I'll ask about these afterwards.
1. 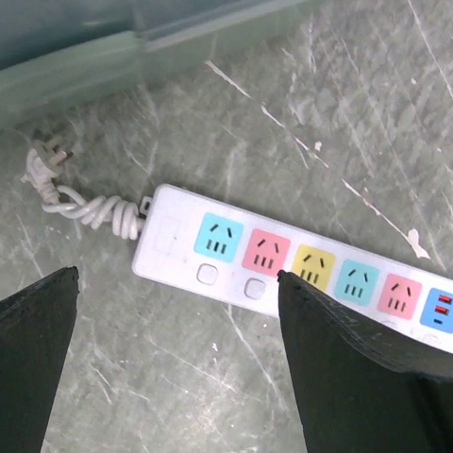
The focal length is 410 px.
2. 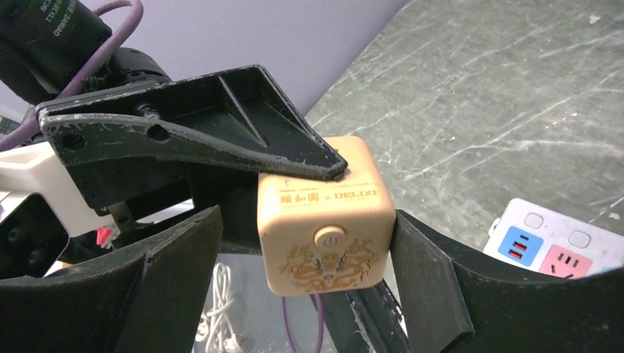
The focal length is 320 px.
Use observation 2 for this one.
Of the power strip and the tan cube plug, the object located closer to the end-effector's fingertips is the tan cube plug.
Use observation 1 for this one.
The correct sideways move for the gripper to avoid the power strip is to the left.
